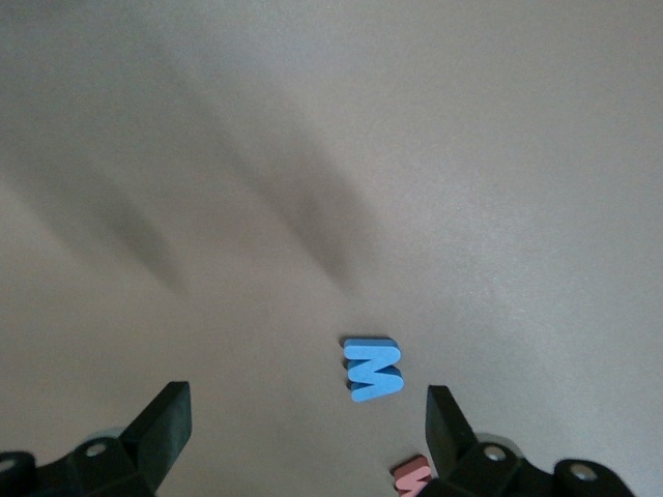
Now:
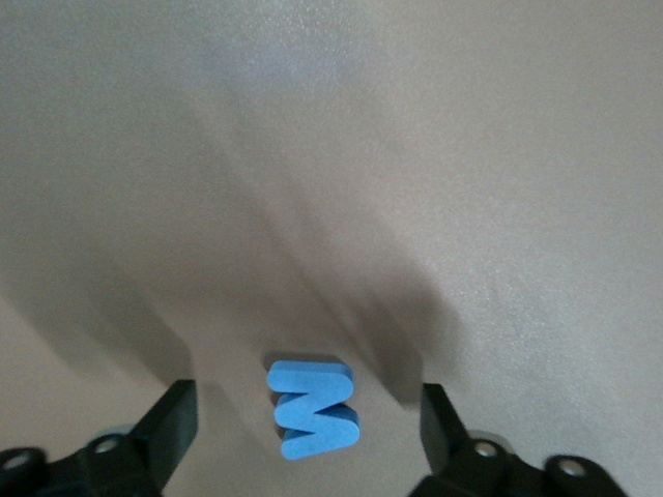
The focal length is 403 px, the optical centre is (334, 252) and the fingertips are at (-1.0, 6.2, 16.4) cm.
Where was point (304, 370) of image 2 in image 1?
[367, 344]
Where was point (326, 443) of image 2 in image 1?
[382, 390]
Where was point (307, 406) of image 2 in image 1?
[369, 368]
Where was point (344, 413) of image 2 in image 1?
[393, 371]
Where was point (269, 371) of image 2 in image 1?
[344, 346]
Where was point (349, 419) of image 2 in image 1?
[397, 375]
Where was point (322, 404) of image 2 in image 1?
[379, 366]
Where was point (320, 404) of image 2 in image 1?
[378, 366]
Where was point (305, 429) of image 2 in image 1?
[367, 382]
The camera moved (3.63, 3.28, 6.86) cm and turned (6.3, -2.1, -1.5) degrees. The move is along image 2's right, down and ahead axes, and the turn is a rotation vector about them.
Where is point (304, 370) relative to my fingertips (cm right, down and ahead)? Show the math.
Same point in image 1: (367, 344)
Lens distortion: small
Corrected for the turn = (367, 344) rotated by (-6.3, 2.1, 1.5) degrees = (380, 394)
Parallax in x = 380 − 304 = 76 px
Pixels from centre = 380 − 334 = 46 px
Depth = (focal length × move right − pixels from centre × move ahead) ÷ parallax = (403 × 3.63 − 46 × 6.86) ÷ 76 = (1462.89 − 315.56) ÷ 76 = 1147.33 ÷ 76 = 15.1 cm
Right of the camera = (x − centre x) × depth ÷ focal length = (304 − 334) × 15.1 ÷ 403 = -1.1 cm
Down from the camera = (y − centre y) × depth ÷ focal length = (370 − 252) × 15.1 ÷ 403 = 4.4 cm
Offset = (right, down, depth) − fingertips = (-1.1, 4.4, 15.1) − (-1.0, 6.2, 16.4) = (-0.1, -1.8, -1.3) cm
If I closed now, would that point be between the fingertips? no
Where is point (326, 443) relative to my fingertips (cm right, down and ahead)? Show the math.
Same point in image 1: (382, 390)
Lens distortion: small
Corrected for the turn = (382, 390) rotated by (-6.3, 2.1, 1.5) degrees = (395, 444)
Parallax in x = 395 − 326 = 69 px
Pixels from centre = 395 − 334 = 61 px
Depth = (focal length × move right − pixels from centre × move ahead) ÷ parallax = (403 × 3.63 − 61 × 6.86) ÷ 69 = (1462.89 − 418.46) ÷ 69 = 1044.43 ÷ 69 = 15.1 cm
Right of the camera = (x − centre x) × depth ÷ focal length = (326 − 334) × 15.1 ÷ 403 = -0.3 cm
Down from the camera = (y − centre y) × depth ÷ focal length = (443 − 252) × 15.1 ÷ 403 = 7.2 cm
Offset = (right, down, depth) − fingertips = (-0.3, 7.2, 15.1) − (-1.0, 6.2, 16.4) = (0.7, 1.0, -1.3) cm
If I closed now, would that point be between the fingertips? yes
